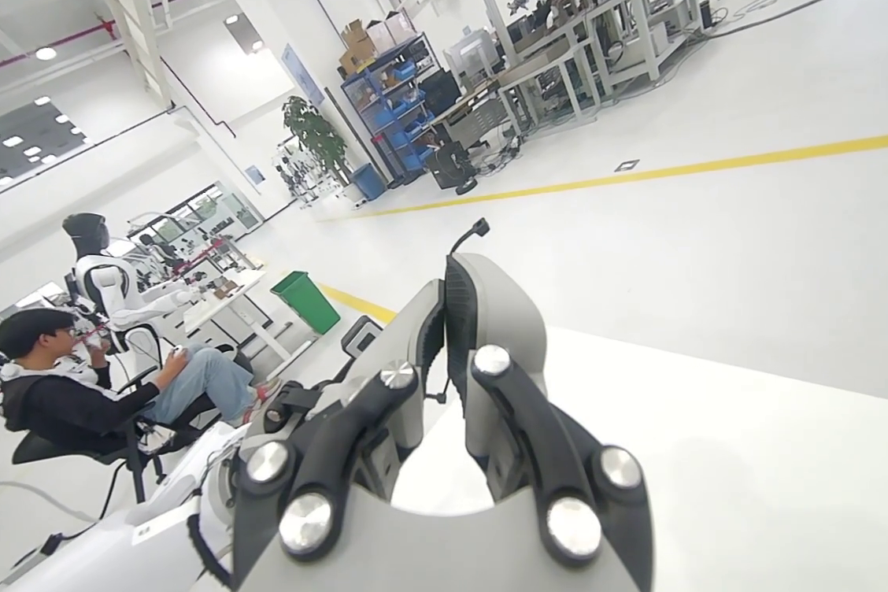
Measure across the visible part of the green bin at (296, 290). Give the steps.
Real span: about 49.0 cm
Opposite edges: (285, 277), (332, 327)
Apparent span = sqrt((332 - 285)^2 + (327 - 277)^2) = 69 px
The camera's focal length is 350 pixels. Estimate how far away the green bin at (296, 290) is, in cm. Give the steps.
Depth = focal length * real span / apparent span = 350 * 49.0 / 69 = 248.6 cm
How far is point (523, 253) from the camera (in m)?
2.133
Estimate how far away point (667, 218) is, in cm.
167.9
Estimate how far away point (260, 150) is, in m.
6.450
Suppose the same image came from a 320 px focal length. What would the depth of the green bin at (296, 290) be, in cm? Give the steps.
Depth = focal length * real span / apparent span = 320 * 49.0 / 69 = 227.2 cm
